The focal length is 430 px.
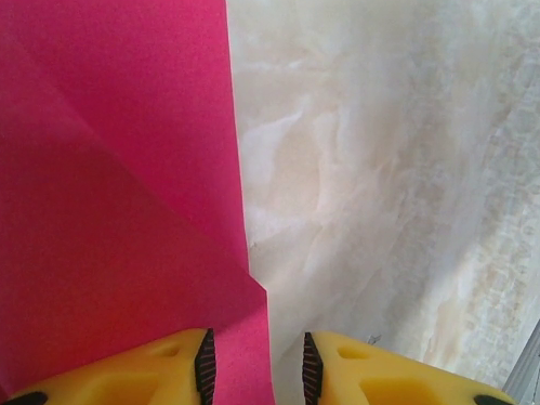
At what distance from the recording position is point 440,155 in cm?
18.4

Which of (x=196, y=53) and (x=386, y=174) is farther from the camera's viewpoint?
(x=386, y=174)

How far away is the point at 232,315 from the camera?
0.098 meters

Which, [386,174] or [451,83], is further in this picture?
[451,83]

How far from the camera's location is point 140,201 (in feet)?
0.246

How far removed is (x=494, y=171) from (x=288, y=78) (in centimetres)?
19.8

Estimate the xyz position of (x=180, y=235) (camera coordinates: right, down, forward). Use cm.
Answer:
(-1.8, 0.6, 8.3)

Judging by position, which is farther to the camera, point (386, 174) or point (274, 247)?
point (386, 174)

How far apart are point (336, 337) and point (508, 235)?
27.8cm

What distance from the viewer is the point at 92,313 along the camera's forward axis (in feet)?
0.237

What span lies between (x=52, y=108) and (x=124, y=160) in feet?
0.047

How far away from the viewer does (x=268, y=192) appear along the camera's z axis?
105mm

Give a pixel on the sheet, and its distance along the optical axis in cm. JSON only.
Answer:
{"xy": [79, 181], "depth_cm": 6.6}

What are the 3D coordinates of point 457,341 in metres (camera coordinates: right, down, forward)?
(0.116, 0.086, 0.267)

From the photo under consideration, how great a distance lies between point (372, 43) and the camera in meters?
0.127

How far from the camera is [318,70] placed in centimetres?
11.0

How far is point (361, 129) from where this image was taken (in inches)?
5.18
